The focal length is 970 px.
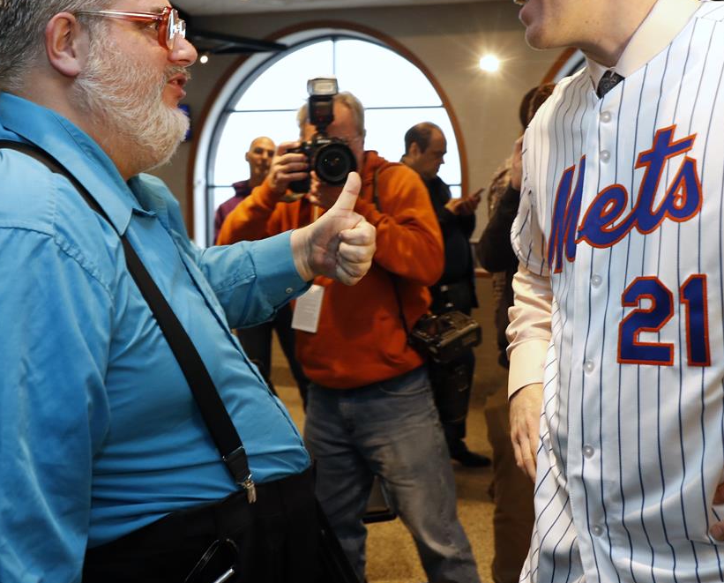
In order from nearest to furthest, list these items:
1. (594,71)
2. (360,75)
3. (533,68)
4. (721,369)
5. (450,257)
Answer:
(721,369), (594,71), (450,257), (533,68), (360,75)

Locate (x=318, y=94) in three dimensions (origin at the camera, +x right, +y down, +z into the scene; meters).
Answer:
(-0.13, -0.59, 2.88)

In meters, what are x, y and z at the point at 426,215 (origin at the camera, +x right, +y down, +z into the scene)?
(0.21, -0.24, 3.08)

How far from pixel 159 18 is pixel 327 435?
1.77 m

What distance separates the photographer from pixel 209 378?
1367mm

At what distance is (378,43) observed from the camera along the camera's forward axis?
37.2 ft

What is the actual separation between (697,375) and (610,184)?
274mm

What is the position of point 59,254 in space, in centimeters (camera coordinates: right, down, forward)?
(-38, -5, 125)

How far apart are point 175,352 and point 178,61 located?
1.84ft

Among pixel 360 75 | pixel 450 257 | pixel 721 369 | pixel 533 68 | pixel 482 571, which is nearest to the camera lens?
pixel 721 369

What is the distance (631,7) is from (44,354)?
0.88 meters

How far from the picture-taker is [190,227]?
497 inches

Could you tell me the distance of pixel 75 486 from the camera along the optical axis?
1.26 metres

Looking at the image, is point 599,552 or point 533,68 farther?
point 533,68

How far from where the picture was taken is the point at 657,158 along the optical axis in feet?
3.88

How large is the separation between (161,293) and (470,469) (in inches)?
173

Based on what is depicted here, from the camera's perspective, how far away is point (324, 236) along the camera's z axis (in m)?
1.86

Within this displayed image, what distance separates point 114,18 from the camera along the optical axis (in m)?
1.51

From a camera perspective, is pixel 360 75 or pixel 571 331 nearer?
pixel 571 331

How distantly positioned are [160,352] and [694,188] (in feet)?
2.41

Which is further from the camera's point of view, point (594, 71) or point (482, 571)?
point (482, 571)

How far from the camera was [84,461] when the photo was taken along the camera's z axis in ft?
4.13

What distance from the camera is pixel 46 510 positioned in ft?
3.99
